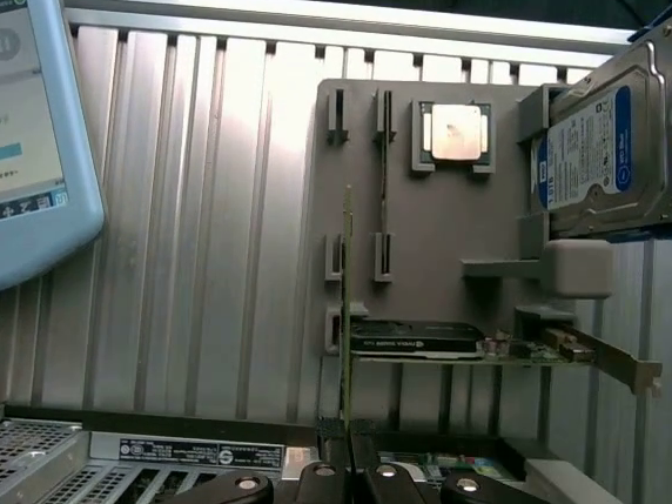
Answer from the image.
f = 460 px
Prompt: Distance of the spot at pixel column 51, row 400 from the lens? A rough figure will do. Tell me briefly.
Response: Its depth is about 34 centimeters.

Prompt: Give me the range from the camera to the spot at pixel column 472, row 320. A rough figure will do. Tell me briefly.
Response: Depth: 36 centimeters.

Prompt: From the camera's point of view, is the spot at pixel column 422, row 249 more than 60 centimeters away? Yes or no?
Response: no

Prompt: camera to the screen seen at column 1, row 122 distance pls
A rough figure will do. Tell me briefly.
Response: Approximately 32 centimeters.

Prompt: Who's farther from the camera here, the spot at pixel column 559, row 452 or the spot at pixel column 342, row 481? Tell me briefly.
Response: Farther: the spot at pixel column 559, row 452

